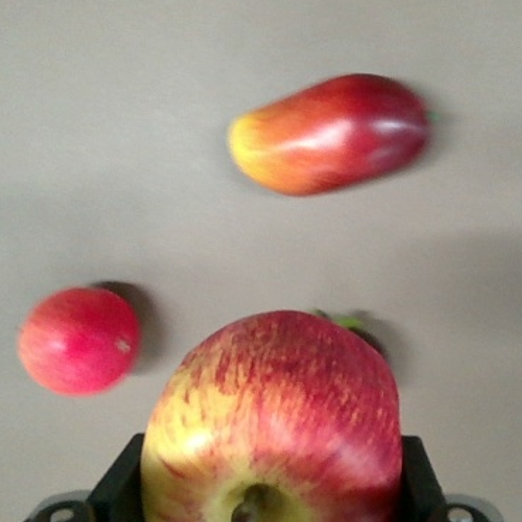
real length of the red-yellow mango: 116mm
larger camera distance the red-yellow mango or the small round red fruit: The small round red fruit
the small round red fruit width across: 81mm
the red-yellow mango_width: 61mm
